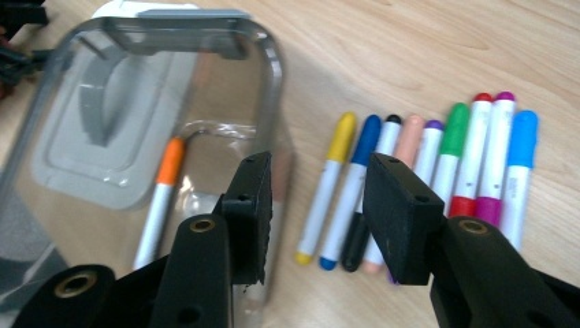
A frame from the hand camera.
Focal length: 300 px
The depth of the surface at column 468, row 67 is 26.1cm.
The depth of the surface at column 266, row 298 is 25.3cm.
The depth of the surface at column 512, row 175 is 22.1cm.
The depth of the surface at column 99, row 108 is 30.2cm.
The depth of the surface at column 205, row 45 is 19.1cm.
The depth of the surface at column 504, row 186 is 22.3cm.
